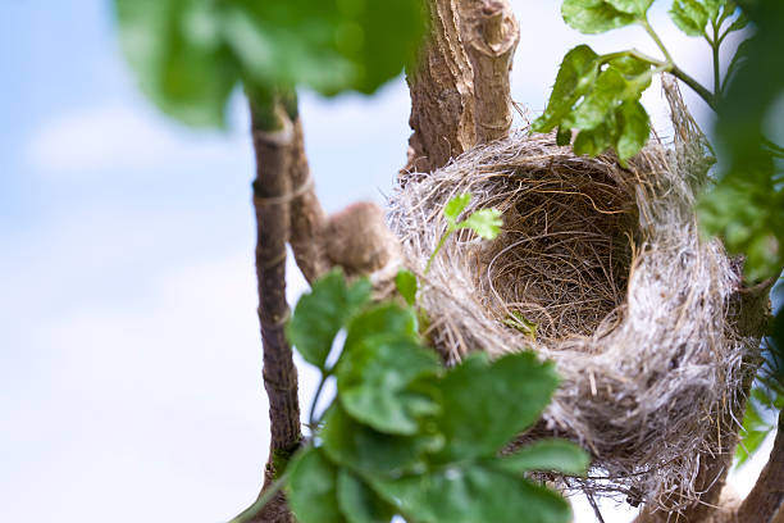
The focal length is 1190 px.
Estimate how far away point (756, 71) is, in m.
0.24
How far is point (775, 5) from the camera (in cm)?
24.1
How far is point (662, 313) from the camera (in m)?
0.32
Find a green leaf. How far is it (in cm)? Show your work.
Pixel: (492, 403)
Edges: (440, 456), (551, 363)
Apparent span = √((551 - 440)² + (456 - 363)²) = 145 px
Physical span ≈ 3.1 cm
Depth = focal length · physical span / apparent span = 1190 · 3.1 / 145 = 25.4 cm
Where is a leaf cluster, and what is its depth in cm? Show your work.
Pixel: (472, 222)
Edges: (425, 265), (497, 209)
Apparent span = √((497 - 425)² + (265 - 209)²) = 91 px
Physical span ≈ 2.4 cm
Depth = focal length · physical span / apparent span = 1190 · 2.4 / 91 = 31.4 cm
